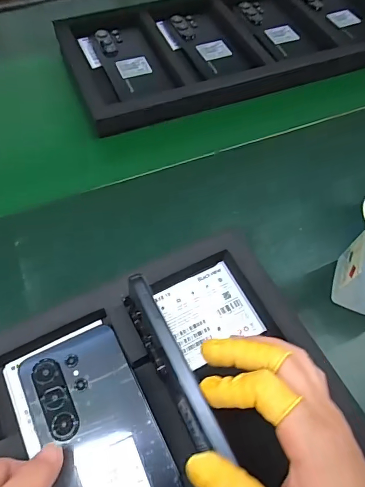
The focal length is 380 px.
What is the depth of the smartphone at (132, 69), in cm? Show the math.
Opposite edges: (102, 30), (137, 98)
Physical size across the view ≈ 10.4 cm
Size in pixels = √((137 - 102)² + (98 - 30)²) = 76 px
Distance = focal length · physical size / size in pixels = 380 · 10.4 / 76 = 52.0 cm
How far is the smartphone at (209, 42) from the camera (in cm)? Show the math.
Opposite edges: (178, 15), (229, 74)
Physical size across the view ≈ 11.2 cm
Size in pixels = √((229 - 178)² + (74 - 15)²) = 78 px
Distance = focal length · physical size / size in pixels = 380 · 11.2 / 78 = 54.6 cm
